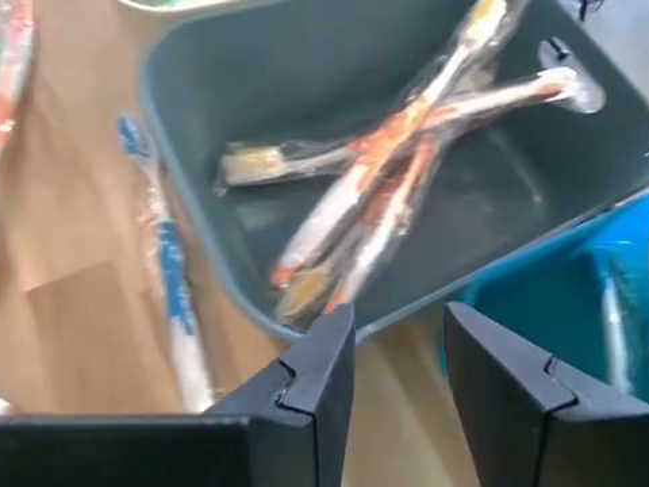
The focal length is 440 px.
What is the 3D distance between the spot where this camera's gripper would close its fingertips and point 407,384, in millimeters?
110

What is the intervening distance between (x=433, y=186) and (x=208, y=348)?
14.6 cm

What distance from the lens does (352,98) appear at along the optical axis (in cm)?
25.3

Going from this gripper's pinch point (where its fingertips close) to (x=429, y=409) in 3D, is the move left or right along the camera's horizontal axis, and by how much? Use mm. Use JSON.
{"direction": "right", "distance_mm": 28}

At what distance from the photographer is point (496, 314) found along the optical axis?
21.8 cm

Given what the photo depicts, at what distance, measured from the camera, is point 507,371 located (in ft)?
0.222

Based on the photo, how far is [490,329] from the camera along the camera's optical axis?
0.084 metres

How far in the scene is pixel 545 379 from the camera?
0.064 m

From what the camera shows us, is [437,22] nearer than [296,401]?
No

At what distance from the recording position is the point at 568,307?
0.222m

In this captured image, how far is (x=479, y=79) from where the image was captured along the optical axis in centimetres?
22.4

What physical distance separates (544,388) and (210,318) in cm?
17.1

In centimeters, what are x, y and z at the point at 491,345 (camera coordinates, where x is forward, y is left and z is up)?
(7.7, -3.0, -1.9)

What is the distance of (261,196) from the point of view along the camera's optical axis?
23.7 centimetres

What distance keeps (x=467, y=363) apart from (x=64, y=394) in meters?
0.178

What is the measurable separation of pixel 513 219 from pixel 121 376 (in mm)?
212

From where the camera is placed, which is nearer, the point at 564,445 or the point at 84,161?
the point at 564,445

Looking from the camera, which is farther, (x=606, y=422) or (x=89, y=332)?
(x=89, y=332)

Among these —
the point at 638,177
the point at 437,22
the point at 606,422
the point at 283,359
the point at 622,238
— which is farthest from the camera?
the point at 437,22

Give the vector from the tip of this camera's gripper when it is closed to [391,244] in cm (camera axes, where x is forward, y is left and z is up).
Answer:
(9.7, -1.1, 1.8)

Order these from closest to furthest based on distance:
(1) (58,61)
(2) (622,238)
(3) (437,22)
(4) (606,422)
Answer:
(4) (606,422) → (2) (622,238) → (3) (437,22) → (1) (58,61)

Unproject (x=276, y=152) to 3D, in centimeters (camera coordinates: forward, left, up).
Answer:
(23.5, 2.4, 4.8)

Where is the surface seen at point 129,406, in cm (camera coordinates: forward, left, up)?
(19.2, 8.2, -6.9)

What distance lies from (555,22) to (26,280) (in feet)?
0.930

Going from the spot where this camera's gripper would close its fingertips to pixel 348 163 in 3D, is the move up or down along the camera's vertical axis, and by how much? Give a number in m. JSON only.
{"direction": "up", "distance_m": 0.059}

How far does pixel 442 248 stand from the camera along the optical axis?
0.232m
